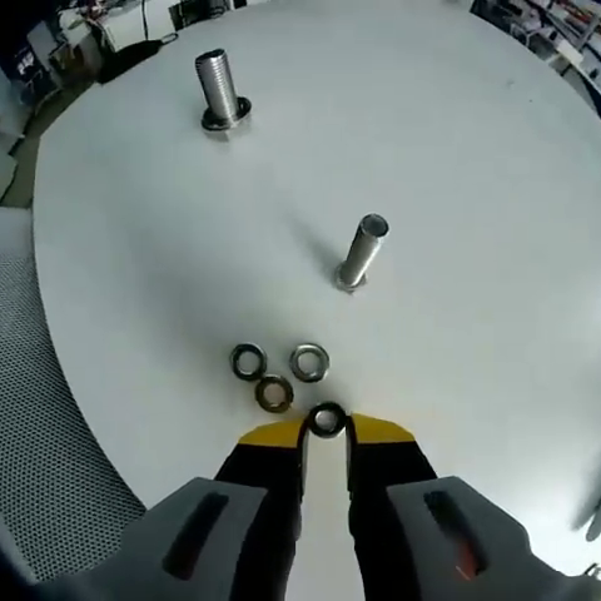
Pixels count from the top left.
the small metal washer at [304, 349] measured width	1.9 centimetres.
